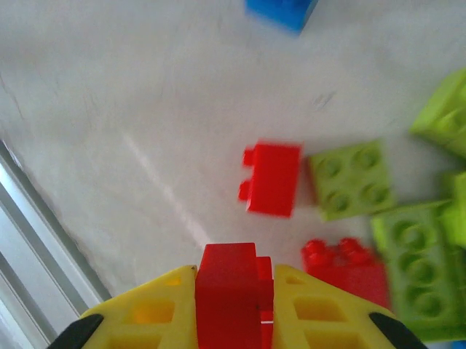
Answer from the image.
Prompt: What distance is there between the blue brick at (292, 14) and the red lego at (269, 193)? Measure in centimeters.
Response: 8.3 cm.

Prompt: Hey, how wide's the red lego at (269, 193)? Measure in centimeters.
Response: 1.9 cm.

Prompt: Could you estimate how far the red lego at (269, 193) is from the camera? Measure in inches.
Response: 4.8 in.

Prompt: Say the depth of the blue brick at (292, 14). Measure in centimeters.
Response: 13.1 cm.

